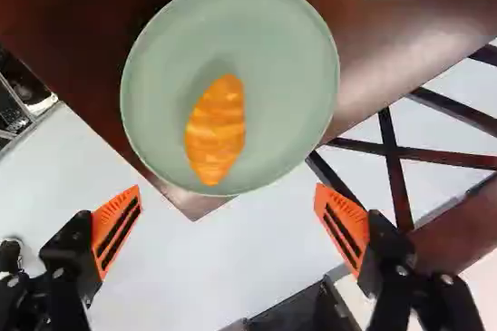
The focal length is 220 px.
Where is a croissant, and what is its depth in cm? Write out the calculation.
Position in the image: (216, 130)
Endpoints: (185, 130), (244, 130)
Size in pixels = 244 − 185 = 59 px
Physical size ≈ 6.5 cm
Distance from the camera = focal length × physical size / size in pixels = 220 × 6.5 / 59 = 24.2 cm
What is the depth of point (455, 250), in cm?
34.7
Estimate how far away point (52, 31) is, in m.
0.190
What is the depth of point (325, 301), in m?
2.266
